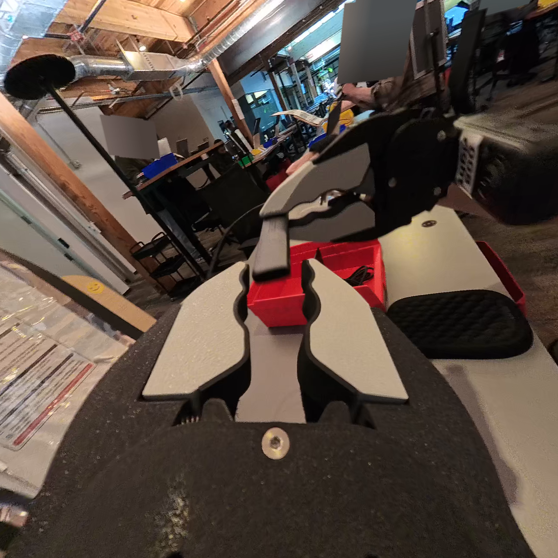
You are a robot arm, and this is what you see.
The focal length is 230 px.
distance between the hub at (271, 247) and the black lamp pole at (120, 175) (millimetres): 2076
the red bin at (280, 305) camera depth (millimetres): 505
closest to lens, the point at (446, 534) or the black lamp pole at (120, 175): point at (446, 534)
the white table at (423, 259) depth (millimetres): 536
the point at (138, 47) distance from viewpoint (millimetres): 4196
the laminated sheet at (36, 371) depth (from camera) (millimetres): 344
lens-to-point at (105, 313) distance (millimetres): 435
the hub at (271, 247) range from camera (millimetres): 148
